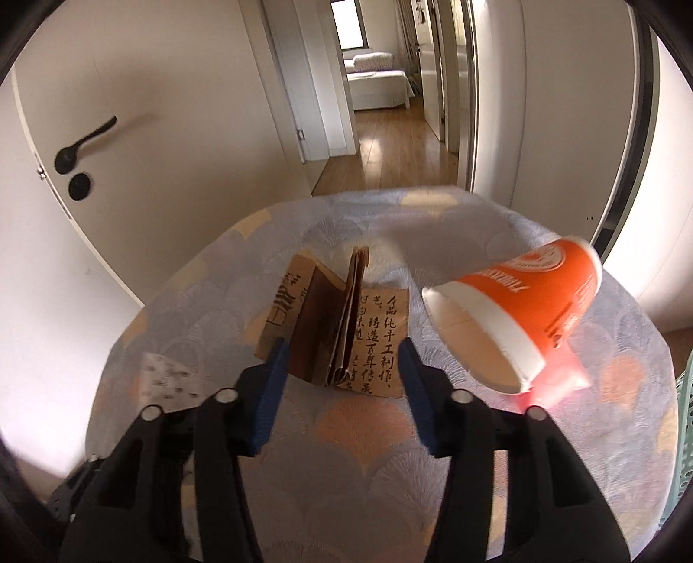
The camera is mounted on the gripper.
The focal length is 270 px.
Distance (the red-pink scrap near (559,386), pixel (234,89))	98.5 centimetres
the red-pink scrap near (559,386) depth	11.0 centimetres
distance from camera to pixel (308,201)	28.2 centimetres
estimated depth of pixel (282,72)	160.0 centimetres
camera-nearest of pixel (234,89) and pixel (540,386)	pixel (540,386)
